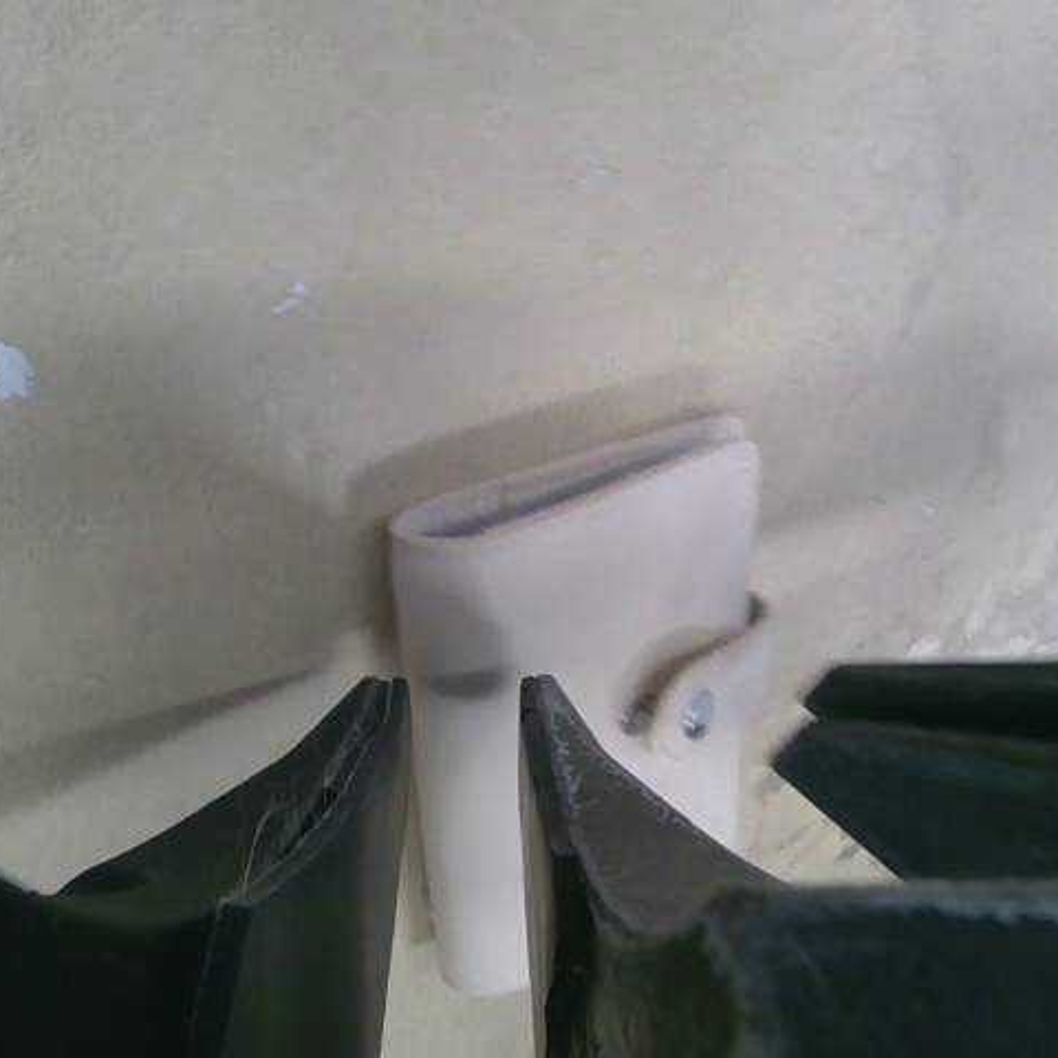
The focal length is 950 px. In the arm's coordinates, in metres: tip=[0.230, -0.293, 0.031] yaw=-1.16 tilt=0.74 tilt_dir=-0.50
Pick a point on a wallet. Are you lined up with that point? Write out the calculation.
Wallet: at (571, 567)
Going straight down, the gripper lands at: (431, 672)
Gap right in the picture ~ 0.025 m
Gap up in the picture ~ 0.014 m
Picture right, in the arm's axes = (cos(yaw), sin(yaw)) = (cos(-1.16), sin(-1.16)) = (0.399, -0.917)
Picture up, in the arm's axes = (-sin(yaw), cos(yaw)) = (0.917, 0.399)
Move = gap right * picture right + gap up * picture up = 0.025 * (0.399, -0.917) + 0.014 * (0.917, 0.399) = (0.023, -0.017) m
Target = tip + move = (0.230, -0.293) + (0.023, -0.017) = (0.253, -0.310) m
Length of the move = sqrt(0.023**2 + (-0.017)**2) = 0.029 m
Lined up (within 0.02 m)? 0.029 >= 0.02, so no
